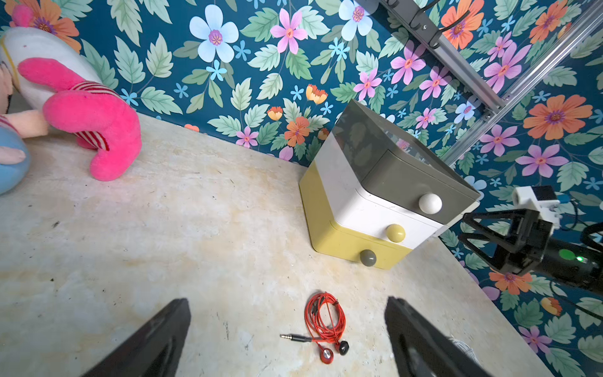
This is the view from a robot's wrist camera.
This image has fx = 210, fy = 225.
does the spot at <341, 297> sit closer to the lens than the spot at <50, 67> does no
Distance from the spot at <50, 67> to the spot at <453, 309>? 78.7 centimetres
How far back from the spot at <54, 275> is the spot at <517, 358> along the optical axis? 27.4 centimetres
How far back from the lens is the spot at <387, 69>? 53.6 centimetres
Work out how far the spot at <457, 201> is from the camera's viewpoint. 30.5 centimetres
How far away from the viewer does the spot at <453, 309> sit? 48.3 centimetres
How far from the spot at <387, 69> is the spot at <54, 275>? 68.2 centimetres
Distance, the spot at <341, 297> to the spot at <517, 358>? 48.3 centimetres
